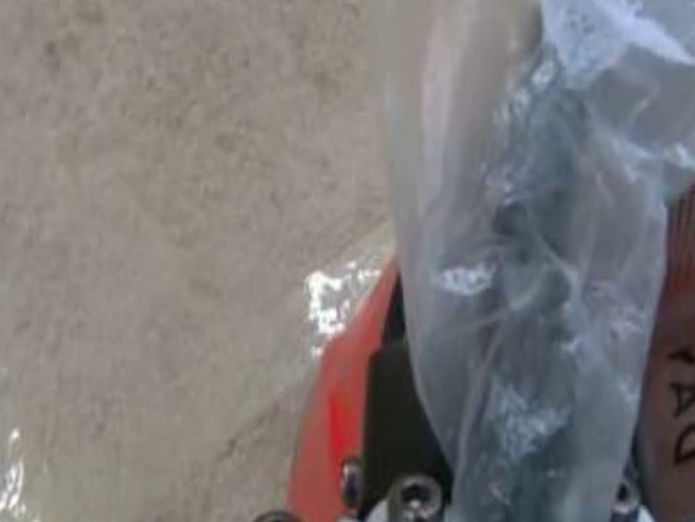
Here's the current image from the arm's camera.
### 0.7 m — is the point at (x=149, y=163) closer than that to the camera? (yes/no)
yes

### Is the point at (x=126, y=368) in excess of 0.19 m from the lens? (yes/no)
yes

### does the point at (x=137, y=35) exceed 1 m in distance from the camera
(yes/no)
no

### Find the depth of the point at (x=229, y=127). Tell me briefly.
Close to 0.518 m.

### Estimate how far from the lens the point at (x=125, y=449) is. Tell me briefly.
Approximately 0.451 m.

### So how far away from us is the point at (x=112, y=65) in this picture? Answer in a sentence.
That's 0.516 m.

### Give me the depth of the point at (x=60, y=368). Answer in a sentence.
The depth is 0.458 m.

